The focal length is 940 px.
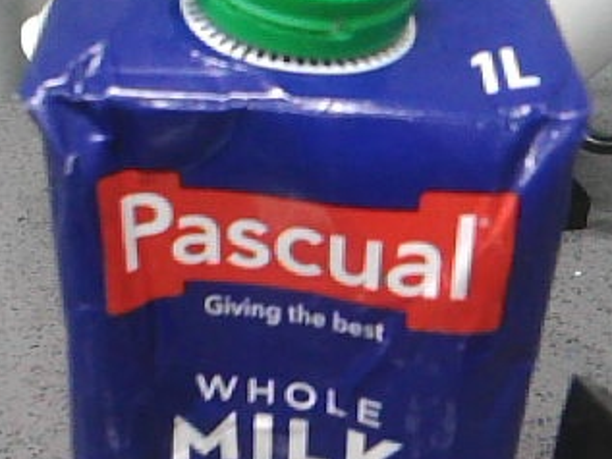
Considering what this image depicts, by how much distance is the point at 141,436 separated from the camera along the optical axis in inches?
5.66

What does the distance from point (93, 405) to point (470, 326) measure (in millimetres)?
57

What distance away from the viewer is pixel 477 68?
126 mm

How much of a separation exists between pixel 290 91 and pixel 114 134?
2.3 centimetres

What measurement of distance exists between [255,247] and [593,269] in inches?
12.80

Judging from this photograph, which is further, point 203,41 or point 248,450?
point 248,450

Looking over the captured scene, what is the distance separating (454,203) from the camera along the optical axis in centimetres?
12.2

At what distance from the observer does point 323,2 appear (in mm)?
119

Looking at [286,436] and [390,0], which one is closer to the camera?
[390,0]

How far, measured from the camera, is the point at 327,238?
0.413 feet

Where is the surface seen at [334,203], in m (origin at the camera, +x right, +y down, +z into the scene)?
(0.004, -0.003, 0.123)

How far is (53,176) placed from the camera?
0.406 ft

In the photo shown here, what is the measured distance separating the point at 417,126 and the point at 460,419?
46 mm

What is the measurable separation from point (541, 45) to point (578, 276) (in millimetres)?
304

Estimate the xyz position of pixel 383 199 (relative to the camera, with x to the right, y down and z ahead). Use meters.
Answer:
(0.010, -0.004, 0.122)

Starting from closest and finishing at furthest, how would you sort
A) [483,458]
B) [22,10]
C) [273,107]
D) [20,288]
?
[273,107]
[483,458]
[20,288]
[22,10]

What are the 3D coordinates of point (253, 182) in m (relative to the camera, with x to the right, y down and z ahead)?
(-0.007, -0.006, 0.123)

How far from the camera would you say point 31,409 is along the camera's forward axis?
1.123 ft

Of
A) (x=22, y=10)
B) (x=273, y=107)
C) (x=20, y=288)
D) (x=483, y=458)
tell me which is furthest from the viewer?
(x=22, y=10)

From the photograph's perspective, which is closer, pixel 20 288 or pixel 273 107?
pixel 273 107

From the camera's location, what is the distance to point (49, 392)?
350 millimetres

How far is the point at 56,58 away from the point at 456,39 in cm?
5.3

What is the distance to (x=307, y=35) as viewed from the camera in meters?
0.120
